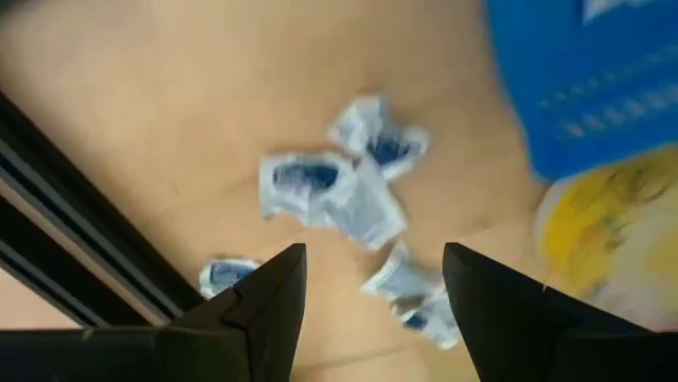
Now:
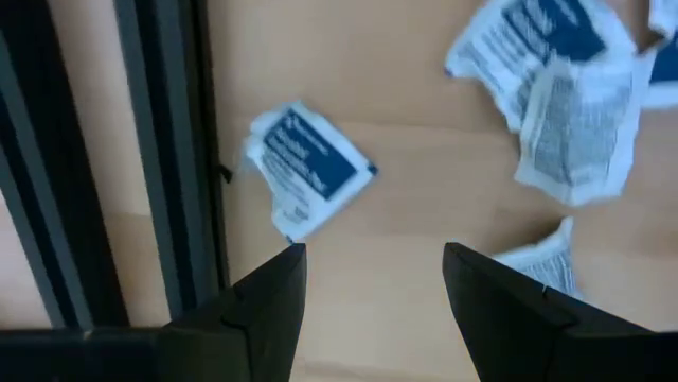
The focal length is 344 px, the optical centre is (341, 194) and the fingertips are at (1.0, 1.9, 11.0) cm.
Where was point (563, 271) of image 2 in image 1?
[403, 277]
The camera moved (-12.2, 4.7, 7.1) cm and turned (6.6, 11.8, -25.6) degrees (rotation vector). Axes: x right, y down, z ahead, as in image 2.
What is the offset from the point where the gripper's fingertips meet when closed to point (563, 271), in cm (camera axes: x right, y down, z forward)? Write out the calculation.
Match in image 1: (403, 277)
Lens distortion: small
Without the rotation = (403, 277) rotated by (-6.6, -11.8, 25.6) degrees = (283, 322)
Shift in x = 283 - 563 = -280 px
Pixels from centre = 283 - 341 = -58 px
Depth = (focal length * move right - pixels from centre * move ahead) / shift = (344 * (-12.2) - (-58) * 7.1) / (-280) = (-4196.8 - (-411.8)) / (-280) = -3785 / (-280) = 13.5 cm
Right of the camera = (x - centre x) * depth / focal length = (563 - 341) * 13.5 / 344 = 8.7 cm
Down from the camera = (y - centre y) * depth / focal length = (271 - 194) * 13.5 / 344 = 3.0 cm
From the fingertips = (right, down, depth) - fingertips = (8.7, 3.0, 13.5) - (1.0, 1.9, 11.0) = (7.7, 1.1, 2.5) cm
Is that point where the fingertips would close? no
